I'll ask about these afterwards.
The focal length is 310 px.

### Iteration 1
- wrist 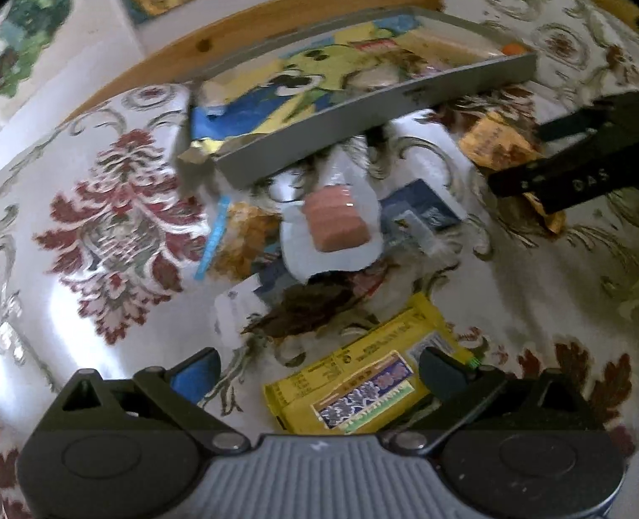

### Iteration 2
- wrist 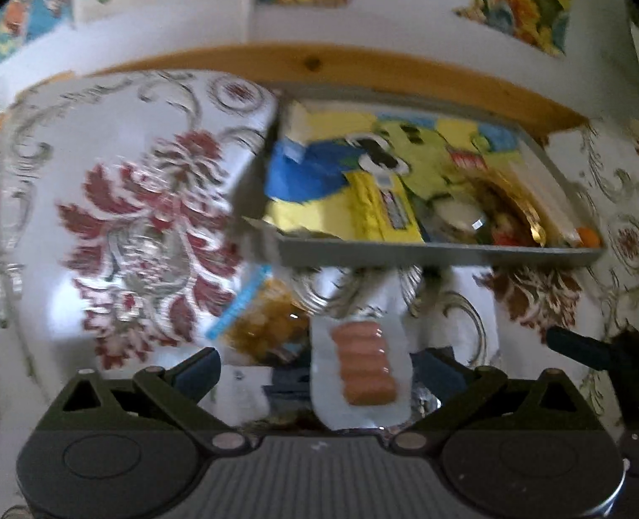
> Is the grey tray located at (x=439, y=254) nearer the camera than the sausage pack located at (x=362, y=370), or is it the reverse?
The nearer one is the sausage pack.
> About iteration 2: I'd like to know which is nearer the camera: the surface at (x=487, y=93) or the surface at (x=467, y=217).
That's the surface at (x=467, y=217).
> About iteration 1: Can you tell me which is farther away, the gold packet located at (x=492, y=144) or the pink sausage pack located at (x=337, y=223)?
I'd go with the gold packet.
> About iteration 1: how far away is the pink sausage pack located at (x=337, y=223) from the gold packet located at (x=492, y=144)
Approximately 152mm.
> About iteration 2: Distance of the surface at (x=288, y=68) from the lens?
I'd estimate 339mm.
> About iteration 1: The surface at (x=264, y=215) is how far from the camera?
Maybe 232mm.
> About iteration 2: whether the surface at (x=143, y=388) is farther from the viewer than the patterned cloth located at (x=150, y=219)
no
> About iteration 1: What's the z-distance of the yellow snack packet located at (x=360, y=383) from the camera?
Close to 148mm.
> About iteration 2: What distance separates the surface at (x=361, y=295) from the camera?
241mm, roughly.
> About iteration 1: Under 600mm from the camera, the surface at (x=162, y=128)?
yes
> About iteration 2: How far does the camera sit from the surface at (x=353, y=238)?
Roughly 251mm.
